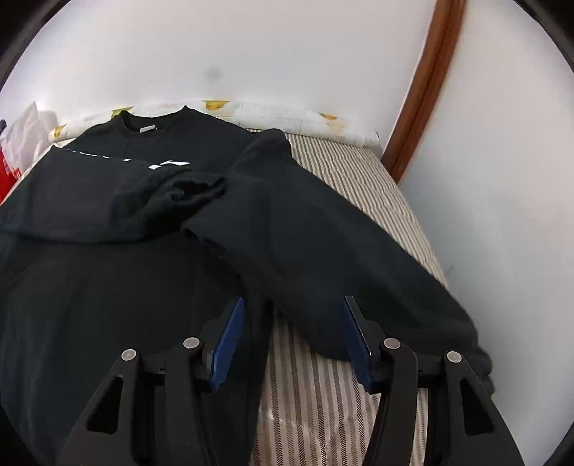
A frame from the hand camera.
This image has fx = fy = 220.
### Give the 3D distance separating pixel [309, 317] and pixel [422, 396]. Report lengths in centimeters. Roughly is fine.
16 cm

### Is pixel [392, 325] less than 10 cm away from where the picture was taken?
no

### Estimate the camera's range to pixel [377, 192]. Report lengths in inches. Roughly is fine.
15 in

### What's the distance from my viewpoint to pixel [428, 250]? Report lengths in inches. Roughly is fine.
12 in

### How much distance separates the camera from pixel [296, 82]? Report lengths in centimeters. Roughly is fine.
41 cm

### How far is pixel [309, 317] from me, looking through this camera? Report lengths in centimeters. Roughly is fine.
17 cm

